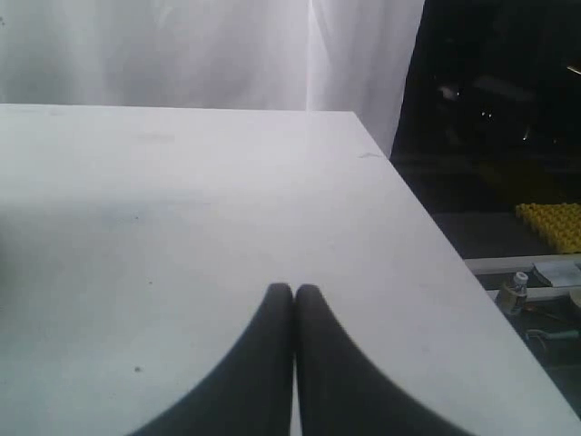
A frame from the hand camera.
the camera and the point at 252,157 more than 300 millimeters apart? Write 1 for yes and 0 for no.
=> 1
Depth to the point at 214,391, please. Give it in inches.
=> approx. 2.7 inches
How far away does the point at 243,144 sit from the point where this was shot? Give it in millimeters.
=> approx. 583 millimeters
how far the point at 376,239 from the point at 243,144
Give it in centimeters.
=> approx. 23.4 centimeters
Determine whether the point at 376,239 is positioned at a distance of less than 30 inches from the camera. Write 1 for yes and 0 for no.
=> 1
